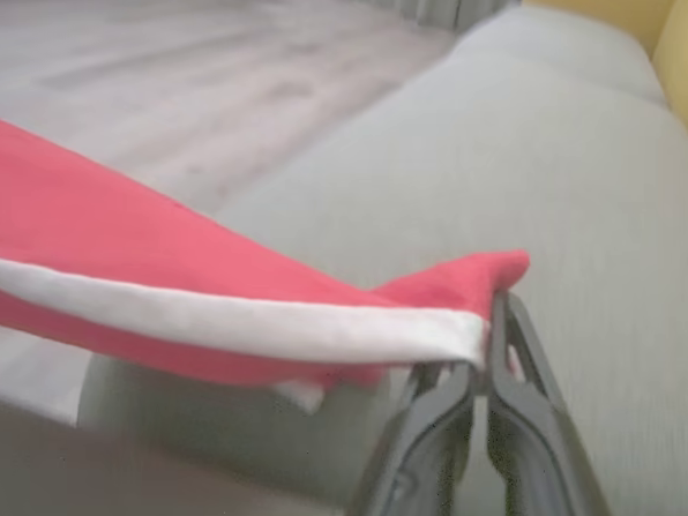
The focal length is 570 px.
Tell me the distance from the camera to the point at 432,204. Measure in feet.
Around 1.8 feet.
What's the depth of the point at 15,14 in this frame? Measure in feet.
Around 6.9 feet.
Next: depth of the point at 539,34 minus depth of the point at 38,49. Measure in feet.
Around -0.9 feet.
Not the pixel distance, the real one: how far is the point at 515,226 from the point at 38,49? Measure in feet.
Around 5.8 feet.
